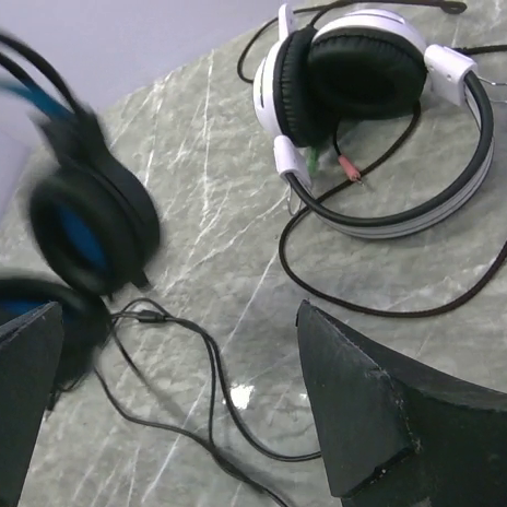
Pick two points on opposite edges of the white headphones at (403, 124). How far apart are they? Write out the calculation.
Real span ≈ 17.9 cm
Edge pixels: (258, 118), (493, 129)
Span in the image = √((493 − 258)² + (129 − 118)²) = 235 px
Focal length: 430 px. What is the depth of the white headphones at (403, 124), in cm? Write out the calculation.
Distance = focal length × real span ÷ span in the image = 430 × 17.9 ÷ 235 = 32.8 cm
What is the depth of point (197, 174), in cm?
53.5
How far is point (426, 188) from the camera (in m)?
0.333
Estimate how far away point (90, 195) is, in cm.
24.5
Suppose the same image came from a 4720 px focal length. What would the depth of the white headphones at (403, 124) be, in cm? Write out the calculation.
Distance = focal length × real span ÷ span in the image = 4720 × 17.9 ÷ 235 = 359.5 cm
